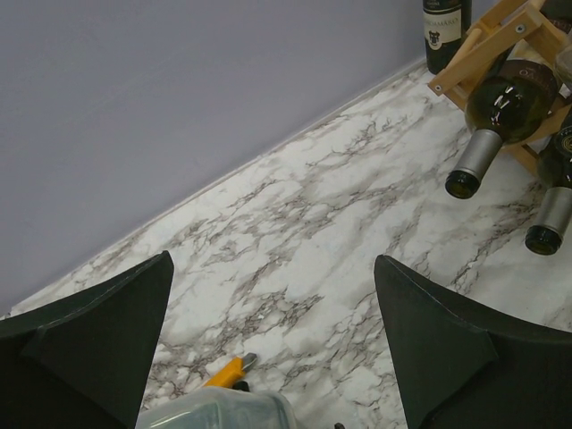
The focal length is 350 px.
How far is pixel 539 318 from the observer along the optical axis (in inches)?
14.66

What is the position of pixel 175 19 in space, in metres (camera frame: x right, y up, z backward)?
(-0.166, 0.292, -0.507)

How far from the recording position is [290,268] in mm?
519

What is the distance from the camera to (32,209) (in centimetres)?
59.9

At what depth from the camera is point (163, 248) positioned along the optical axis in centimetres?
64.1

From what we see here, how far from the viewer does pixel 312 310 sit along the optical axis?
468 mm

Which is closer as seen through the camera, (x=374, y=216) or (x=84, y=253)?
(x=374, y=216)

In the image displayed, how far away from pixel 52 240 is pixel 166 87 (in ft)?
1.195

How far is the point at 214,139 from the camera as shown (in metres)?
0.656

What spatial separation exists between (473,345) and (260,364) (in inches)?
16.36

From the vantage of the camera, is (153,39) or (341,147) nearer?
(153,39)

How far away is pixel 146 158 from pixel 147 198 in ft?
0.288

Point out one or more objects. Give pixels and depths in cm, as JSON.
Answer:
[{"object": "rack", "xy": [487, 40], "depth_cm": 33.3}, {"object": "marble mid-table", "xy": [273, 261], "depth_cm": 53.8}]

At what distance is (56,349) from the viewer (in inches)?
2.90

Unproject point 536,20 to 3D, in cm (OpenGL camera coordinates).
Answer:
(21.5, 17.2, -30.1)

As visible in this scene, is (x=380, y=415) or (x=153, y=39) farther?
(x=153, y=39)

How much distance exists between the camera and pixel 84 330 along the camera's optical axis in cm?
8.4

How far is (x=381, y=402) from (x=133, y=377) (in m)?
0.340
